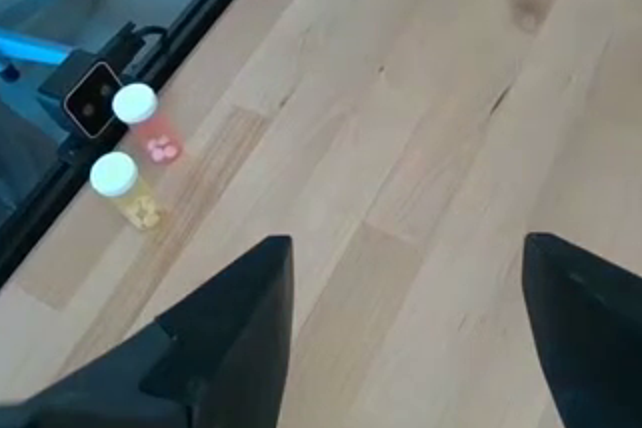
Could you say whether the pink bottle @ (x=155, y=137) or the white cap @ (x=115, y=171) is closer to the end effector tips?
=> When the pink bottle @ (x=155, y=137) and the white cap @ (x=115, y=171) are compared by distance to the fingertips, the closer is the white cap.
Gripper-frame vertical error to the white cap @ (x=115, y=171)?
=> For the arm to point straight at the white cap @ (x=115, y=171), its up/down shift in gripper coordinates is 9.0 cm down.
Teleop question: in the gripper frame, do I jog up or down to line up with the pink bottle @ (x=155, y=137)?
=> For pointing at the pink bottle @ (x=155, y=137), the required vertical shift in the tool frame is down.
